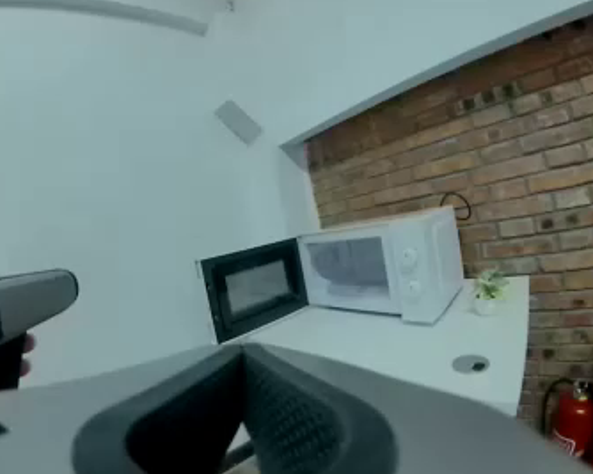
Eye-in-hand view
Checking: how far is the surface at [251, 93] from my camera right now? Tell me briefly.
From the lens, the surface at [251, 93] is about 111.8 centimeters away.
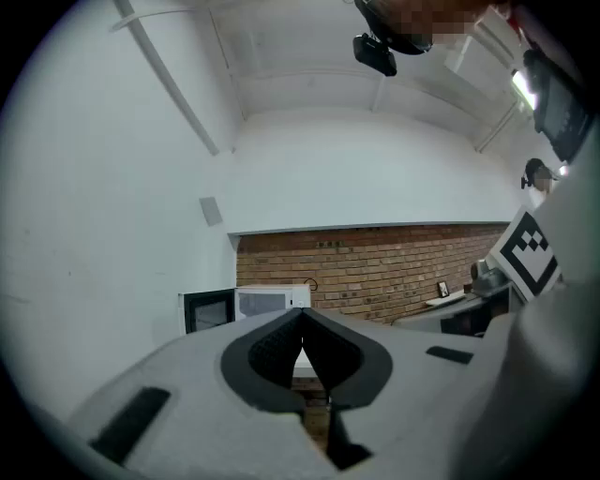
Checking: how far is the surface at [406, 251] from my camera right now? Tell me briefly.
From the lens, the surface at [406, 251] is about 104.7 centimeters away.
